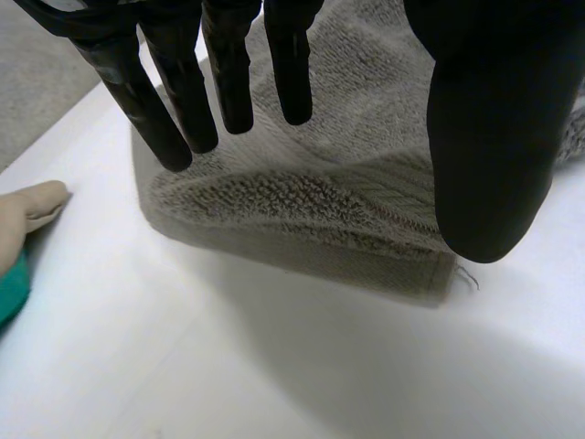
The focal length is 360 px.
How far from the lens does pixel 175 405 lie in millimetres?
150

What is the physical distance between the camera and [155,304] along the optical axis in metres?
0.19

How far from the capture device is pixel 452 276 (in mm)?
133

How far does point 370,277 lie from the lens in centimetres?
14.7

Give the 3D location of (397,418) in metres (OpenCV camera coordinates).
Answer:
(0.033, 0.063, 0.114)

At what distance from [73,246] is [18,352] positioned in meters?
0.08

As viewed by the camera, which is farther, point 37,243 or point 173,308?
point 37,243

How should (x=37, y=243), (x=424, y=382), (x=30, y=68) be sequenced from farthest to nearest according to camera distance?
(x=30, y=68)
(x=37, y=243)
(x=424, y=382)

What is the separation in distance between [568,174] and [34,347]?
11.40 inches

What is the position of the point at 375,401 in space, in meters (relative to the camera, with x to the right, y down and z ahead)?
(0.027, 0.060, 0.119)

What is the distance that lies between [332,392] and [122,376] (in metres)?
0.11

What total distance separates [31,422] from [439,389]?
19.7 cm

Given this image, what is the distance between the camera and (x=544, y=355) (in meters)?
0.11

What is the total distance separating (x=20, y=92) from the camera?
19.63 inches

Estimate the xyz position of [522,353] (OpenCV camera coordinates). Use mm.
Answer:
(72, 41, 111)

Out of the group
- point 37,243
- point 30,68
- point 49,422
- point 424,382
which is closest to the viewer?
point 424,382

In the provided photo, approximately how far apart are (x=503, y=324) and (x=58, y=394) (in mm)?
210

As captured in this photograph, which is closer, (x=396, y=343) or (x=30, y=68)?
(x=396, y=343)

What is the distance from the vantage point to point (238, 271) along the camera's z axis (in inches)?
7.10

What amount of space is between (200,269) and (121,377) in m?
0.06

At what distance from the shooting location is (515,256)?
0.426ft

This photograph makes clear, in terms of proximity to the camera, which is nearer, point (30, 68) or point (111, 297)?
point (111, 297)

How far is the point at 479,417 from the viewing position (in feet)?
0.35
